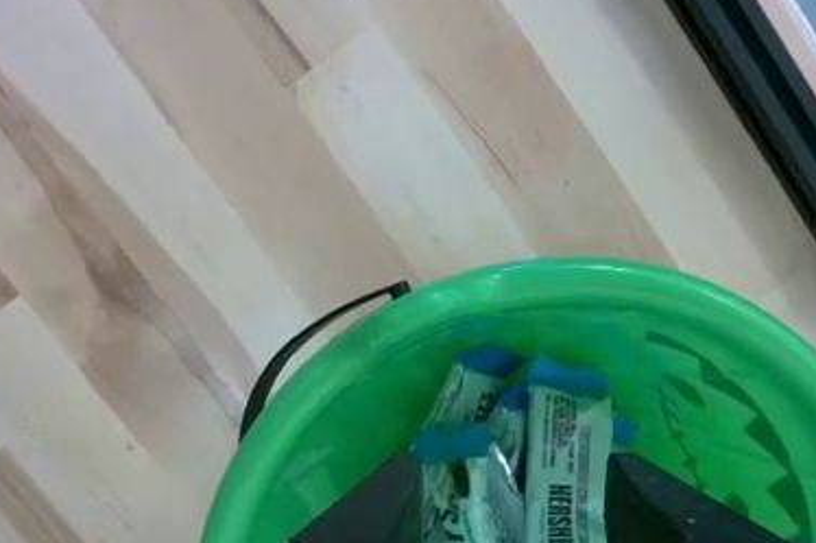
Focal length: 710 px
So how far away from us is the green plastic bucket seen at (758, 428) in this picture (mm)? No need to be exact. 191 mm, roughly.
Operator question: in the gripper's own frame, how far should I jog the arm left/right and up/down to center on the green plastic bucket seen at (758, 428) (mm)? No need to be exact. Move 68 mm to the right and 25 mm down.
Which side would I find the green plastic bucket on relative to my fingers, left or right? Should be right.
